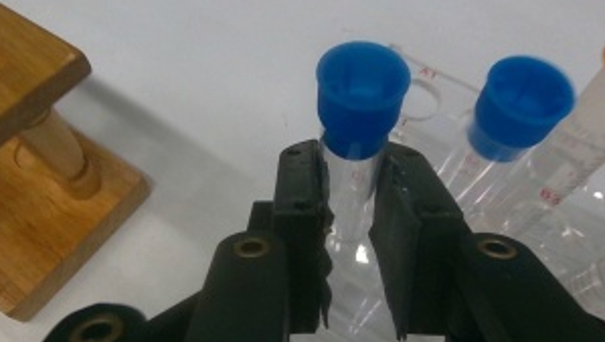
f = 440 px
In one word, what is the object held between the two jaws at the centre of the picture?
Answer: Tube
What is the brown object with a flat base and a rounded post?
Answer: A wooden stand or rack
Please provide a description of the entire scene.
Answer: A black gripper holds a clear tube with a blue cap above a pale surface. To the right are another blue-capped tube and a clear plastic rack with red markings. A brown wooden structure stands at the left edge.
Which is nearer in depth, the surface at (274, 112) or the surface at (340, 96)?
Answer: the surface at (340, 96)
distance from the blue cap at (363, 96) to the surface at (340, 96), in millimeters?
Answer: about 4 millimetres
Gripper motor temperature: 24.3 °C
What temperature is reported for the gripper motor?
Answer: The gripper motor temperature is reported as 24.3 °C.
